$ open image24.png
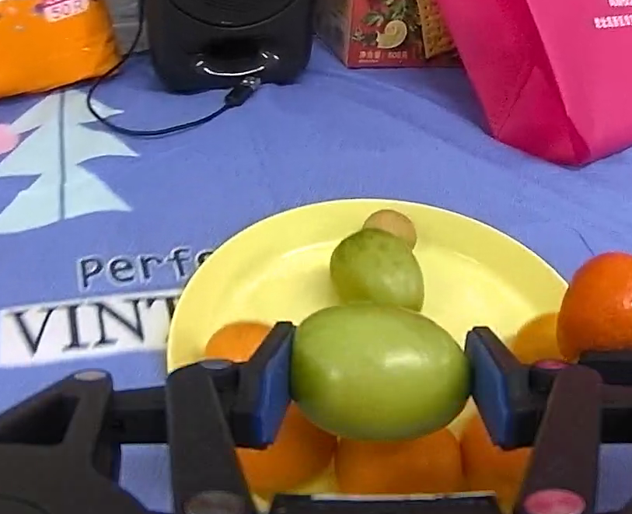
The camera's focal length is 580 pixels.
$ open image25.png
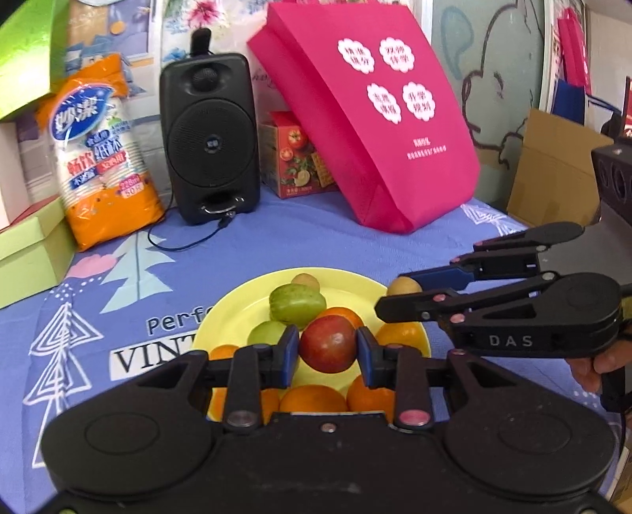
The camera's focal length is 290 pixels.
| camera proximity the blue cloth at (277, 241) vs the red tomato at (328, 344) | red tomato |
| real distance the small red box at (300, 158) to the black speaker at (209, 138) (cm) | 14.3 |
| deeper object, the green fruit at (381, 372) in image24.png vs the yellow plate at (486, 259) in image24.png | yellow plate |
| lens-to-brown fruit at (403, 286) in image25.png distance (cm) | 19.1 |
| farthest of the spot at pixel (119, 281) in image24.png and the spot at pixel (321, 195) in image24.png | spot at pixel (321, 195) in image24.png |
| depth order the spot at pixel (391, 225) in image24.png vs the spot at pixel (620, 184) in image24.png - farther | spot at pixel (620, 184) in image24.png |
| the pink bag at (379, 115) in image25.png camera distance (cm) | 37.7 |
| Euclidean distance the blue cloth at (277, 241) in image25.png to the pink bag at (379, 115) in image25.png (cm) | 22.9 |
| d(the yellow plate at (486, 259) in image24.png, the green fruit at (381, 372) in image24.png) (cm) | 17.4 |
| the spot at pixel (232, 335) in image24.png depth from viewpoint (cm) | 21.7 |
